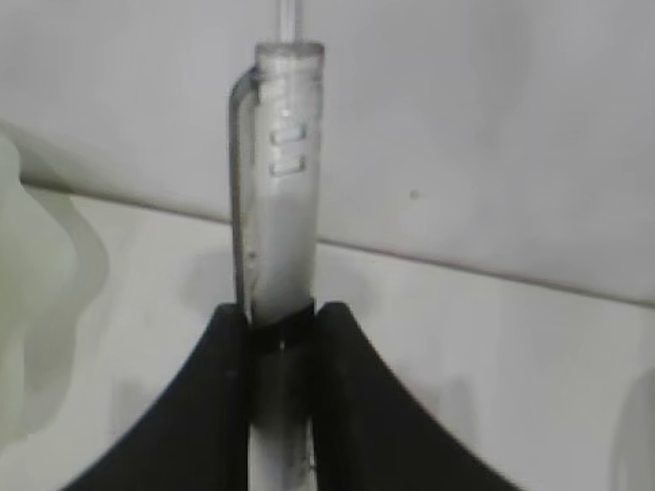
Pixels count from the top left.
The spot at pixel (514, 419) or the pen at (276, 185), which one's closer?
The nearer one is the pen at (276, 185).
what depth is the spot at pixel (437, 210) at
Give it in cm.
That's 29.0 cm.
The spot at pixel (436, 279) — depth (cm)?
31.1 cm.
Tell me how far into the scene the spot at pixel (8, 94) sits, measured from the camera. Give it in cm.
28.5 cm or so.
Quick one: the spot at pixel (479, 225) or the spot at pixel (555, 160), which is farther out from the camera?
It's the spot at pixel (479, 225).
